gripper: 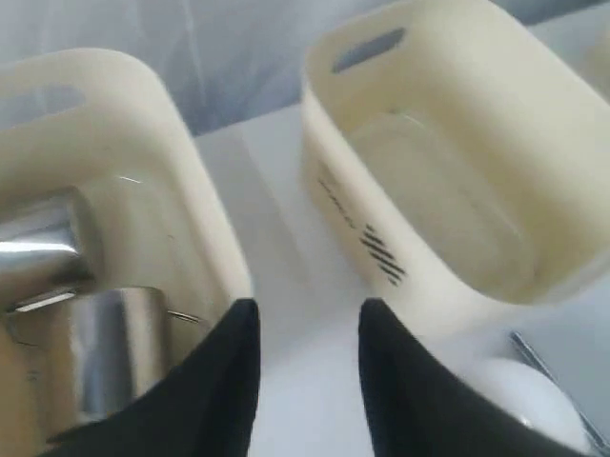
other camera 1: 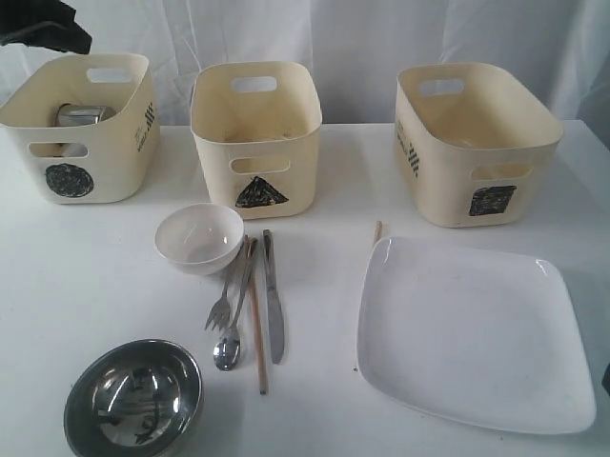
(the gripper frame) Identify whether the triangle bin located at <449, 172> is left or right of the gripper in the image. right
